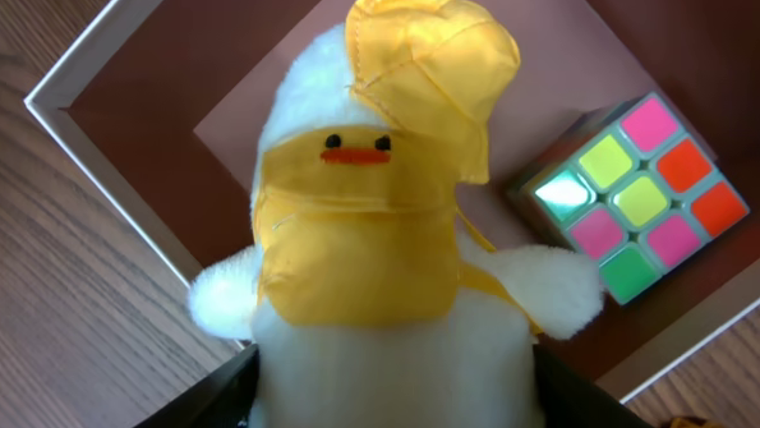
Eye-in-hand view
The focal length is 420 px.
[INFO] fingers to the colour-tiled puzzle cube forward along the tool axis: 68 mm.
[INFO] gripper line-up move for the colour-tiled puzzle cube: Right: 85 mm, up: 17 mm.
